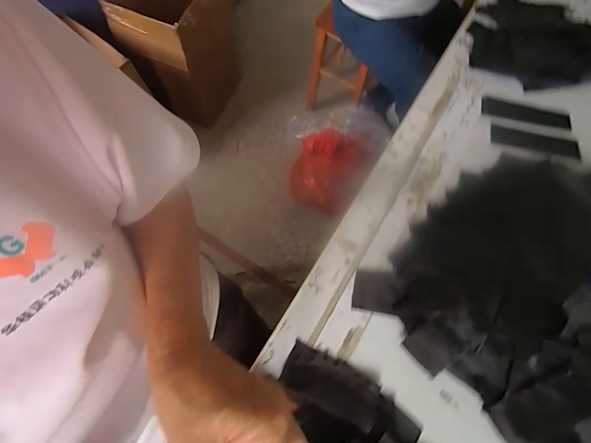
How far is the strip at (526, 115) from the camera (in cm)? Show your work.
Edges: (481, 104), (570, 122)
True size ≈ 16.4 cm
Apparent size = √((570 − 481)² + (122 − 104)²) = 91 px
Focal length ≈ 300 px
Depth = focal length × true size ÷ apparent size = 300 × 16.4 ÷ 91 = 54.1 cm
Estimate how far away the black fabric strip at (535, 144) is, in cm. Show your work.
Edges: (489, 133), (579, 151)
True size ≈ 15.8 cm
Apparent size = √((579 − 489)² + (151 − 133)²) = 92 px
Depth = focal length × true size ÷ apparent size = 300 × 15.8 ÷ 92 = 51.5 cm
